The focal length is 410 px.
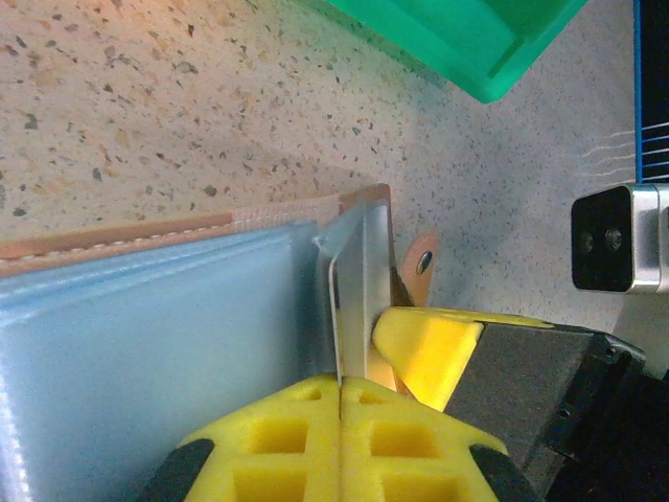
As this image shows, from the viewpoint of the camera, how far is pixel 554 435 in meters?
0.133

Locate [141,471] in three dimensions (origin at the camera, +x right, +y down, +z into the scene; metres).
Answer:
(-0.041, 0.047, 0.086)

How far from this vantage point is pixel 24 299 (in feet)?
0.253

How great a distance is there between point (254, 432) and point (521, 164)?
0.263 m

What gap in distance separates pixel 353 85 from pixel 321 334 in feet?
0.336

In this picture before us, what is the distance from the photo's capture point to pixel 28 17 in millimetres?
95

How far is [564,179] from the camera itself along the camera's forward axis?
1.082ft

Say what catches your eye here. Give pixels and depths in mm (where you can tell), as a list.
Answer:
- thin pale leaf (332, 314)
- card holder (158, 235): 111 mm

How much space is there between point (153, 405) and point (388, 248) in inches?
4.14

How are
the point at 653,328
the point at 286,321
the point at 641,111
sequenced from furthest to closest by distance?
the point at 641,111 > the point at 653,328 > the point at 286,321

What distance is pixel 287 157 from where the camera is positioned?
0.471 ft

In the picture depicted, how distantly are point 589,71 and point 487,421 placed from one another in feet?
1.292

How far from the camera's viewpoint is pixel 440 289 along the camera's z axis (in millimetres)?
203

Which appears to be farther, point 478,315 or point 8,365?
point 478,315

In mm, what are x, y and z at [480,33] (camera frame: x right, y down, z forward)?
(57, -84, 157)

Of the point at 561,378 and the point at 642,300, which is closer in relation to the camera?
the point at 561,378

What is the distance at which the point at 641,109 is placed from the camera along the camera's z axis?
1.884 feet

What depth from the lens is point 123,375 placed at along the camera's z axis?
3.39 inches
